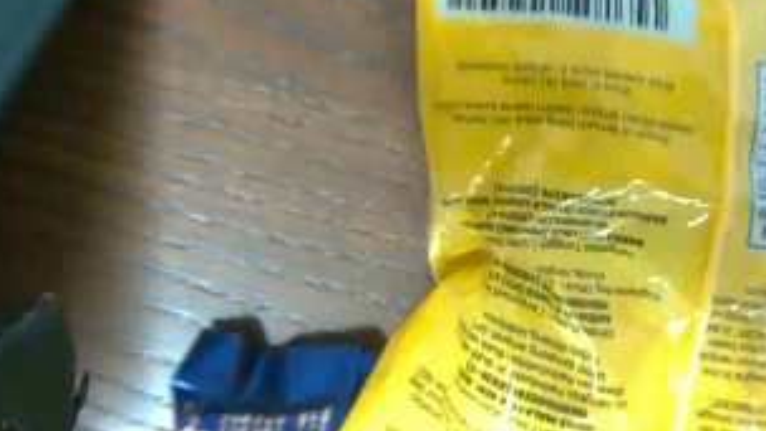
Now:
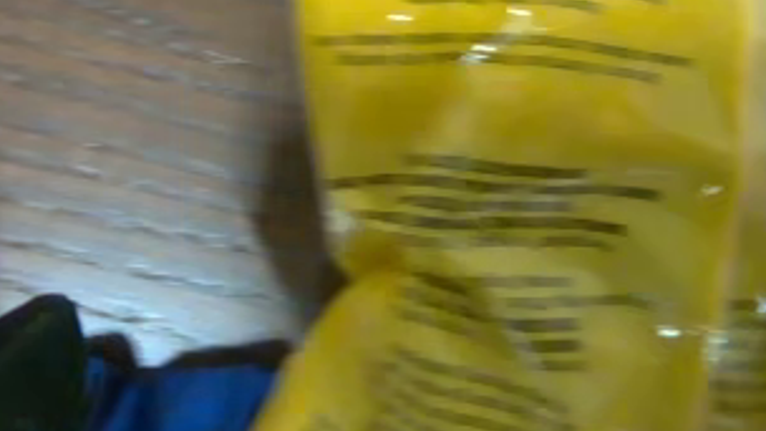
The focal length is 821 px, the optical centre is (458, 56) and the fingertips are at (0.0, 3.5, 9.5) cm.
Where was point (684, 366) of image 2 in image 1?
[683, 340]
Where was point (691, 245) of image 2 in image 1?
[690, 257]
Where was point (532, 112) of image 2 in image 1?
[583, 159]
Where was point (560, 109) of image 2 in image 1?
[602, 158]
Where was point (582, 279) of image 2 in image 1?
[613, 275]
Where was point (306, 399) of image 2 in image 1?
[413, 355]
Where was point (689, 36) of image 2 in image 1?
[691, 112]
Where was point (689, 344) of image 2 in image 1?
[687, 325]
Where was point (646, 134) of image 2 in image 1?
[661, 178]
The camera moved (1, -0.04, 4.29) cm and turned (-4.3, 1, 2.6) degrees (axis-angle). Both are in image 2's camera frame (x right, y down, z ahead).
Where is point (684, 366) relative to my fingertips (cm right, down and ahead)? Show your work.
Same point in image 1: (683, 340)
Lens distortion: small
Without the rotation = (683, 340) rotated by (4.3, -1, -2.6) degrees = (674, 262)
Shift in y = 262 - 366 = -104 px
Pixels from centre = 262 - 56 = 206 px
Depth = (focal length * move down - pixels from centre * move ahead) / shift = (821 * (-0.04) - 206 * 4.29) / (-104) = (-32.84 - 883.74) / (-104) = -916.58 / (-104) = 8.8 cm
Right of the camera = (x - centre x) * depth / focal length = (684 - 458) * 8.8 / 821 = 2.4 cm
Down from the camera = (y - centre y) * depth / focal length = (366 - 56) * 8.8 / 821 = 3.3 cm
From the fingertips = (right, down, depth) - fingertips = (2.4, 3.3, 8.8) - (0.0, 3.5, 9.5) = (2.4, -0.2, -0.7) cm
Between the fingers? maybe
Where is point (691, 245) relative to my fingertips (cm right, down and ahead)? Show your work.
Same point in image 1: (690, 257)
Lens distortion: small
Without the rotation = (690, 257) rotated by (4.3, -1, -2.6) degrees = (679, 182)
Shift in y = 182 - 245 = -63 px
Pixels from centre = 182 - 56 = 126 px
Depth = (focal length * move down - pixels from centre * move ahead) / shift = (821 * (-0.04) - 126 * 4.29) / (-63) = (-32.84 - 540.54) / (-63) = -573.38 / (-63) = 9.1 cm
Right of the camera = (x - centre x) * depth / focal length = (691 - 458) * 9.1 / 821 = 2.6 cm
Down from the camera = (y - centre y) * depth / focal length = (245 - 56) * 9.1 / 821 = 2.1 cm
From the fingertips = (right, down, depth) - fingertips = (2.6, 2.1, 9.1) - (0.0, 3.5, 9.5) = (2.6, -1.4, -0.4) cm
Between the fingers? maybe
